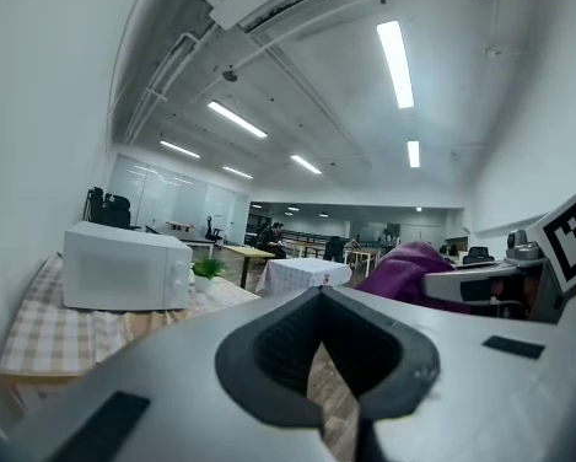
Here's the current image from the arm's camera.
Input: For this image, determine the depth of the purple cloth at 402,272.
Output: The depth of the purple cloth at 402,272 is 17.8 cm.
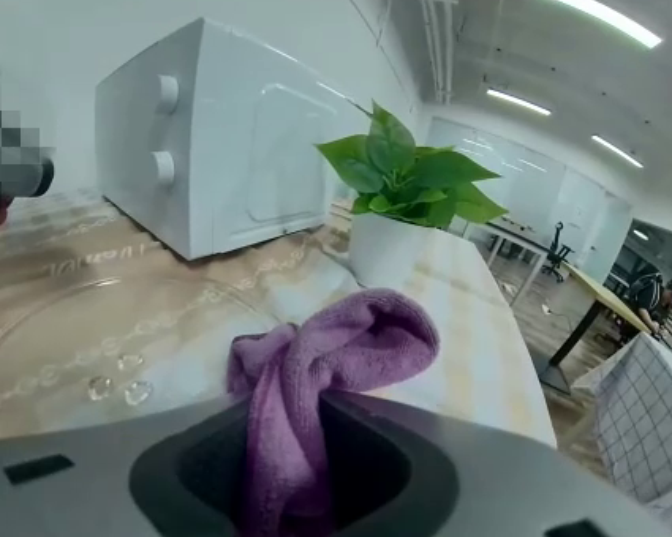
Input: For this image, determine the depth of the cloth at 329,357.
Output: The depth of the cloth at 329,357 is 9.9 cm.
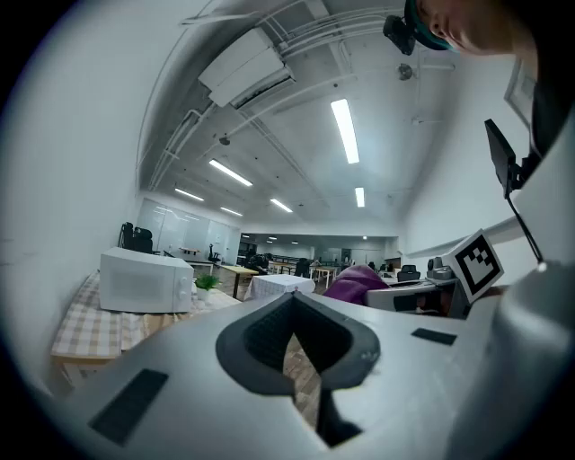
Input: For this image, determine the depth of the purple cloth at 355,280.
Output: The depth of the purple cloth at 355,280 is 18.9 cm.
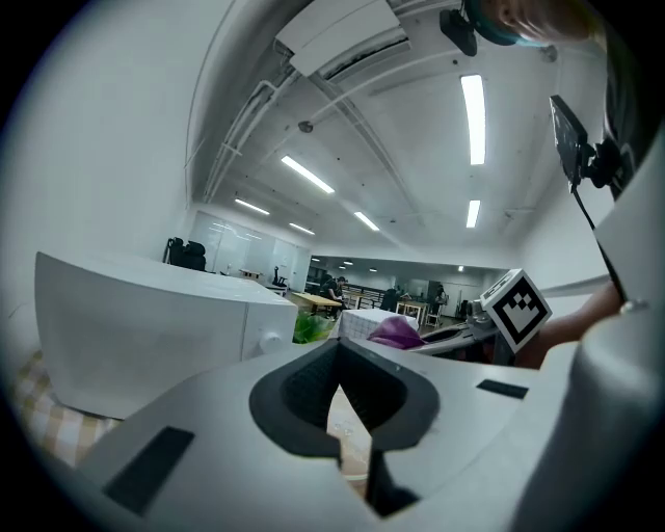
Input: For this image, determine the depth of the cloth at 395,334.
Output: The depth of the cloth at 395,334 is 20.8 cm.
